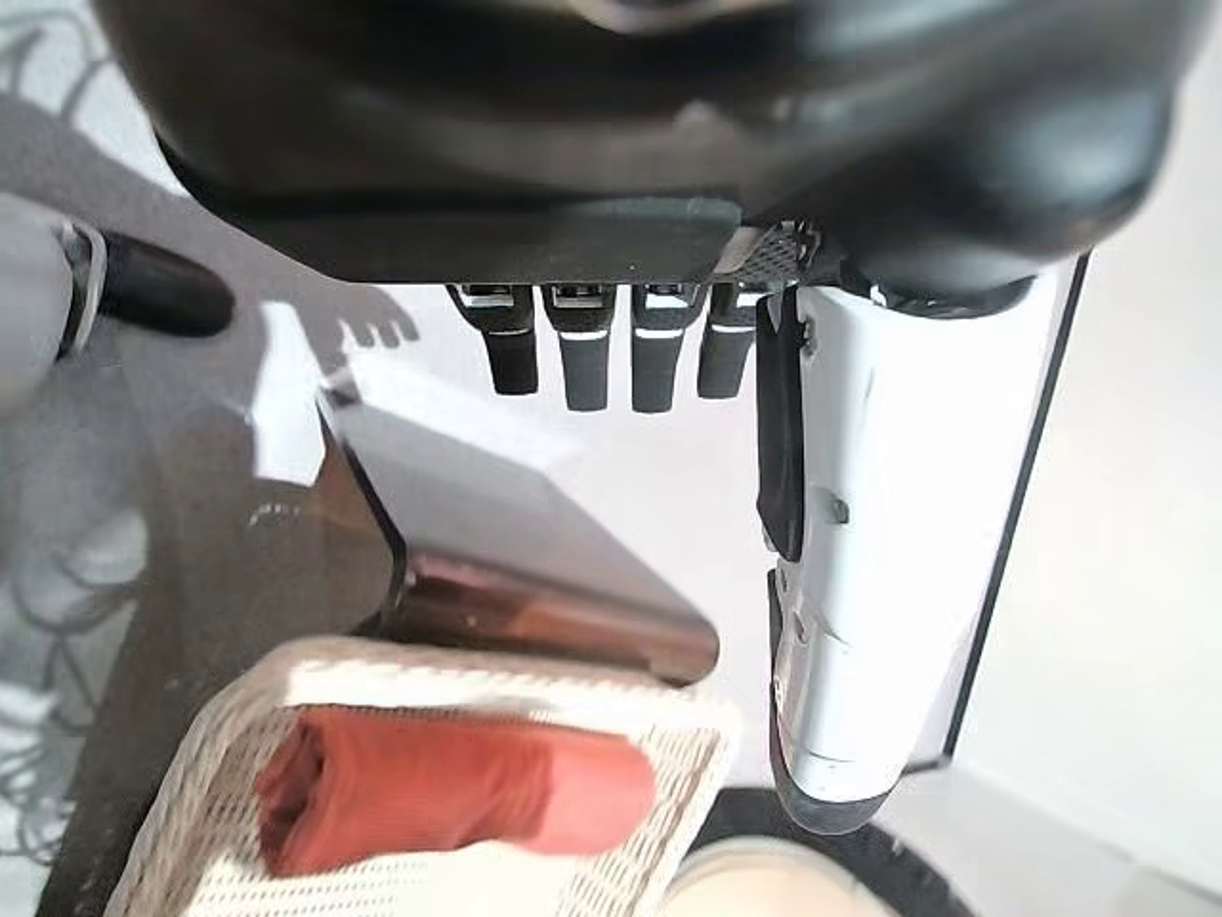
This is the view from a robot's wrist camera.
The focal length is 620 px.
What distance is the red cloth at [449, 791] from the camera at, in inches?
Approximately 12.1 in.
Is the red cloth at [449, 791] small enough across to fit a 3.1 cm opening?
no
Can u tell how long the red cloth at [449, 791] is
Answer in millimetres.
About 222 mm.
